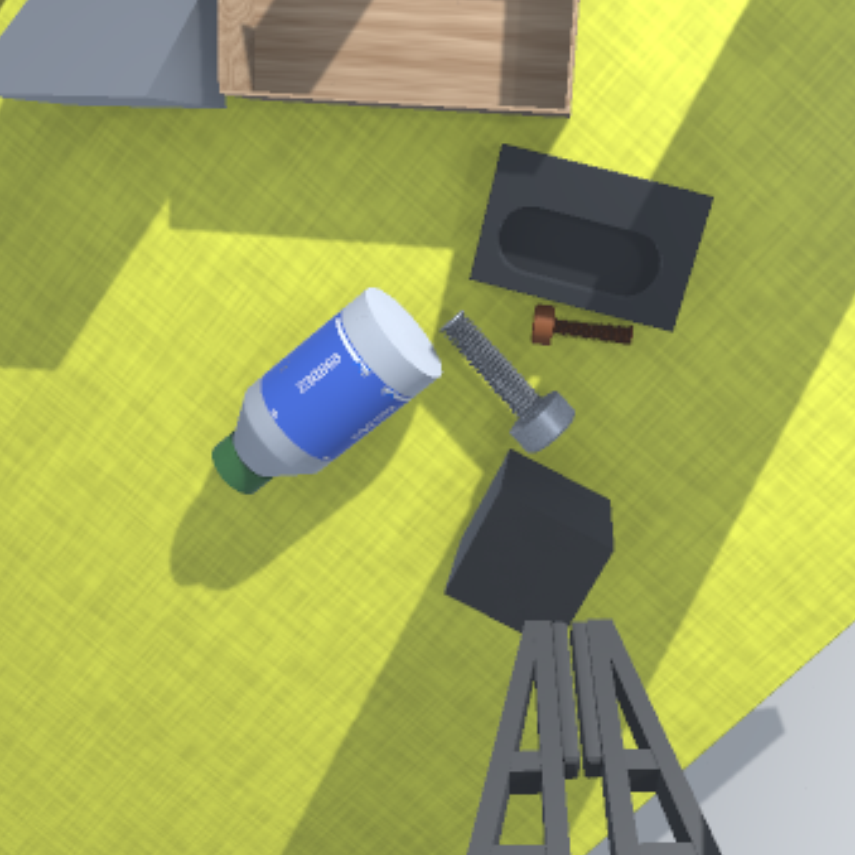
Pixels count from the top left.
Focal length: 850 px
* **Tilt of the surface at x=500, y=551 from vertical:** 90°
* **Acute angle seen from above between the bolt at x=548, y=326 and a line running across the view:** 5°
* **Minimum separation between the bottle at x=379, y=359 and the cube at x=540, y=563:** 0.05 meters
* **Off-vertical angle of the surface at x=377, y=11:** 90°
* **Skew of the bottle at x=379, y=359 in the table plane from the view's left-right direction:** 40°
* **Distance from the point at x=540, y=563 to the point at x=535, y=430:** 0.06 meters
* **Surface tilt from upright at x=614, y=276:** 89°
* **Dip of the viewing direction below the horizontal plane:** 69°
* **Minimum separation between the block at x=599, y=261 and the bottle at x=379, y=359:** 0.04 meters
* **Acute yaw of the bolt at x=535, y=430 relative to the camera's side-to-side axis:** 47°
